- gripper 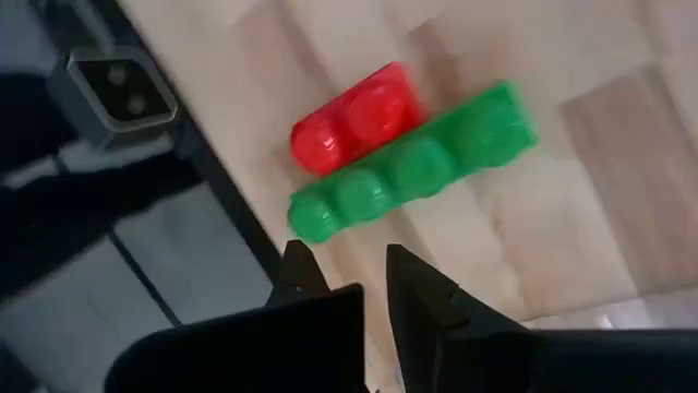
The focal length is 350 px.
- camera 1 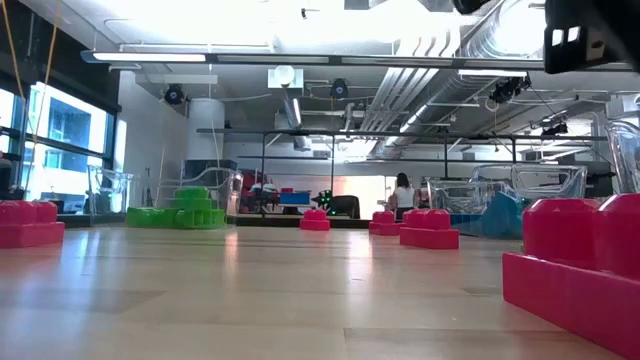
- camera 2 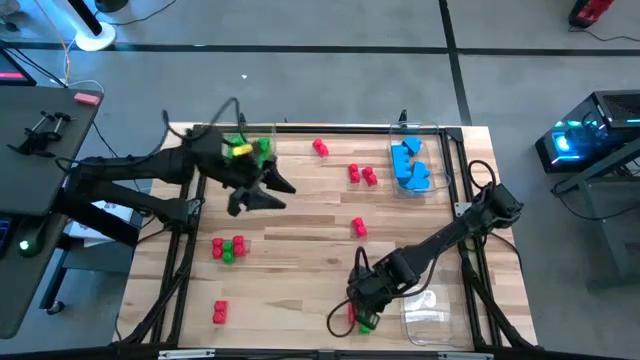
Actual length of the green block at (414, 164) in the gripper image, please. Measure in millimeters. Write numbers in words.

One hundred twenty-three millimetres

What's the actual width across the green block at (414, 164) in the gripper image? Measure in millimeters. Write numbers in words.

Twenty-nine millimetres

